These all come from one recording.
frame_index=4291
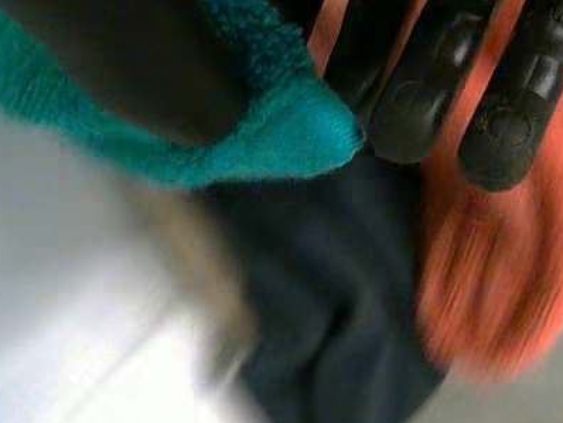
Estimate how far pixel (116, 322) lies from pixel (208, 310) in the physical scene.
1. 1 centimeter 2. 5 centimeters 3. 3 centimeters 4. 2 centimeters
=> 2. 5 centimeters
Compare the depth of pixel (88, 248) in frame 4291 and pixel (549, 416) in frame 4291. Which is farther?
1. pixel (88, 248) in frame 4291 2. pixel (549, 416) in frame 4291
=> 2. pixel (549, 416) in frame 4291
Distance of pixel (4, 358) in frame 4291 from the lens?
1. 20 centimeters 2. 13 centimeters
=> 1. 20 centimeters
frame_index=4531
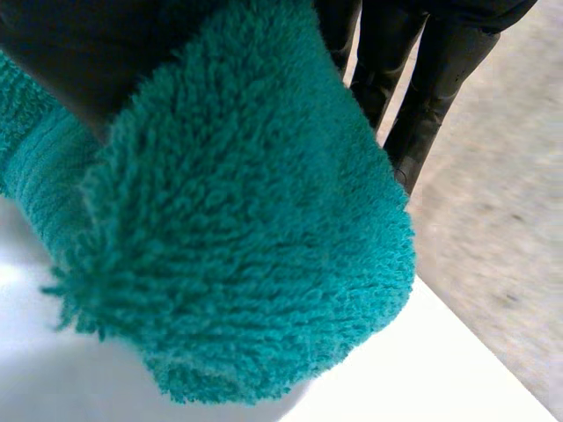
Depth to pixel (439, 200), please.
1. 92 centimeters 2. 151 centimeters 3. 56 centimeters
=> 3. 56 centimeters
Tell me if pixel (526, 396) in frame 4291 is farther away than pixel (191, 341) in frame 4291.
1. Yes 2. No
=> 1. Yes
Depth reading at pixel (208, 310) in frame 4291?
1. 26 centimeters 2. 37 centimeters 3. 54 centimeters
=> 1. 26 centimeters
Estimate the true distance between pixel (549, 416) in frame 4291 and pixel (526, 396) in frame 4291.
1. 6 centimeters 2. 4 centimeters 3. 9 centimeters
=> 2. 4 centimeters
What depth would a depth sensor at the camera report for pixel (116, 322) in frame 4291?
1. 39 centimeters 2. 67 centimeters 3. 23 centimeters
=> 3. 23 centimeters
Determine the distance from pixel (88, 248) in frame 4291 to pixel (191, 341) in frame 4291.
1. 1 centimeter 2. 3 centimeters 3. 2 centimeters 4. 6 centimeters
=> 4. 6 centimeters
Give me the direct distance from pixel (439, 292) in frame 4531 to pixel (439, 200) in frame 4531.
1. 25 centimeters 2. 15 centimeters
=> 2. 15 centimeters
